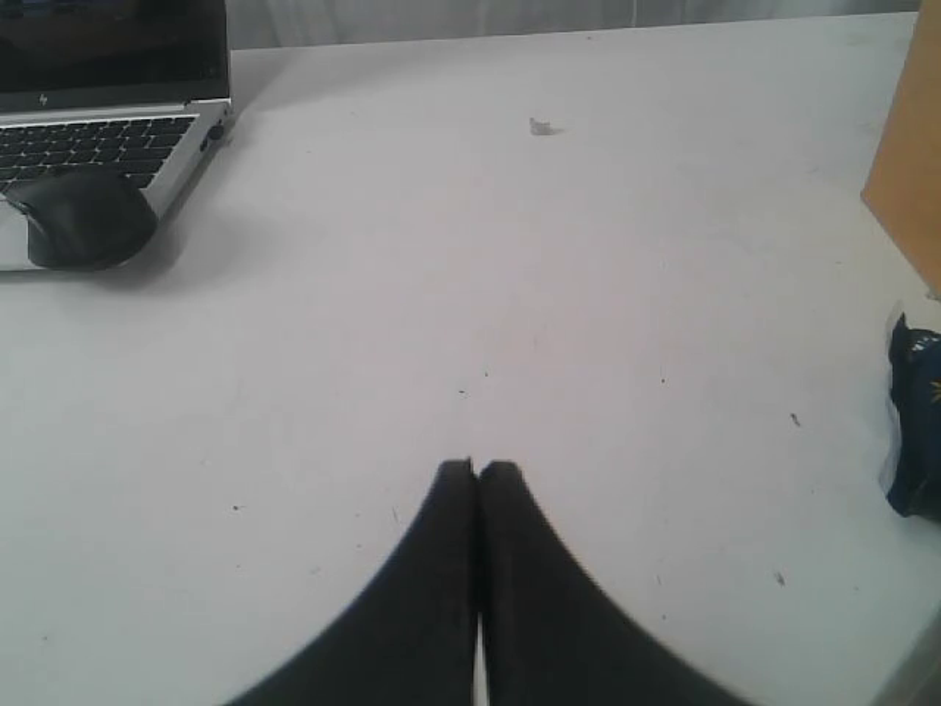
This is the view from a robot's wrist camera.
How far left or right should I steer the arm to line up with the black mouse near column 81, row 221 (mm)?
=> It's 198 millimeters to the left.
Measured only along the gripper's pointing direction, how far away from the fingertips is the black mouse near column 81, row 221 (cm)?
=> 26 centimeters or so.
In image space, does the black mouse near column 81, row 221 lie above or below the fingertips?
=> In the image, the black mouse near column 81, row 221 is above the fingertips.
